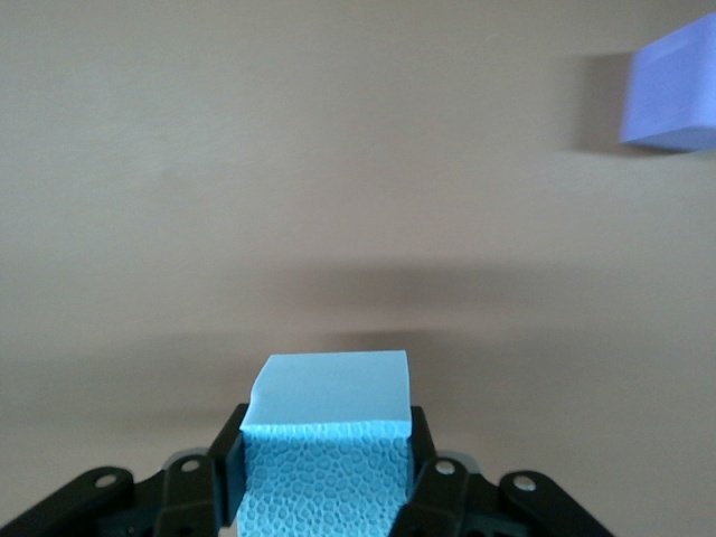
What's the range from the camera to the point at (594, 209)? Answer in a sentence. In camera coordinates, the point at (594, 209) has a depth of 30.3 cm.
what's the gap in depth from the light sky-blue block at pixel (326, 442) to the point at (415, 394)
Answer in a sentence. Measured from the camera, the point at (415, 394) sits behind the light sky-blue block at pixel (326, 442) by 17.5 cm.
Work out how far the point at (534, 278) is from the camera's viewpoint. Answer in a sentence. Seen from the camera, the point at (534, 278) lies at a depth of 30.6 cm.
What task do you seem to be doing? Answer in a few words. Moving a block
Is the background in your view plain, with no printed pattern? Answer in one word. Yes
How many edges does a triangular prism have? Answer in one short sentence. A triangular prism has nine edges.
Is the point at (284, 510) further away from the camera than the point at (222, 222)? No.
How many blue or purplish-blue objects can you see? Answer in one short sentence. There are two blue or purplish-blue objects.
